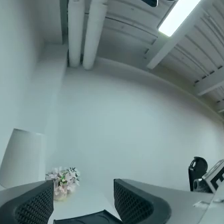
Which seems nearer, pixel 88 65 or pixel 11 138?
pixel 11 138

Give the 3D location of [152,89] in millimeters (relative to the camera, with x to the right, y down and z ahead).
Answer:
(730, -394, 1864)

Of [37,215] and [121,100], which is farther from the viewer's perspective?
[121,100]

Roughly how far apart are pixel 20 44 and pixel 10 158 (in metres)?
1.116

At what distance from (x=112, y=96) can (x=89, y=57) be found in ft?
2.072

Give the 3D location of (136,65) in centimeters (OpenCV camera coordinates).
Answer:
(45.0, -79.3, 178.0)

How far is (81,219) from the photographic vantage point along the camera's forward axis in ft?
0.780

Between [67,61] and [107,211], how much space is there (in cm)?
173.9

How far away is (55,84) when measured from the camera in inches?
42.57

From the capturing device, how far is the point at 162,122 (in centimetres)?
173.9

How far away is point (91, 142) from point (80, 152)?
7.33 inches

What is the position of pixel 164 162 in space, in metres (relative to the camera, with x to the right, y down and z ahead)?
(0.903, 0.787, 1.558)

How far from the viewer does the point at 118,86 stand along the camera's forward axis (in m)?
1.605

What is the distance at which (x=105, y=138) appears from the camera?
50.86 inches

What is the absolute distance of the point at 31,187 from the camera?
5.6 cm

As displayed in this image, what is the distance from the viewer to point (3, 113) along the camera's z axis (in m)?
0.539

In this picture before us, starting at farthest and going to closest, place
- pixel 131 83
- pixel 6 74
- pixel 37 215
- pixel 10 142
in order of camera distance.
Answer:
pixel 131 83 → pixel 6 74 → pixel 10 142 → pixel 37 215

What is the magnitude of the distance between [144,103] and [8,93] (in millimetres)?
1785

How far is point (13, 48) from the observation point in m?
0.561

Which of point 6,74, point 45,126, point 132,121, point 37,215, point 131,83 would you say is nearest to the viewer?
point 37,215

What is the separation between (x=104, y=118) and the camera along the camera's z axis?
1.368 metres

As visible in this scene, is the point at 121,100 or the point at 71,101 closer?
the point at 71,101

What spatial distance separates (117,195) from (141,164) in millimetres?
1518
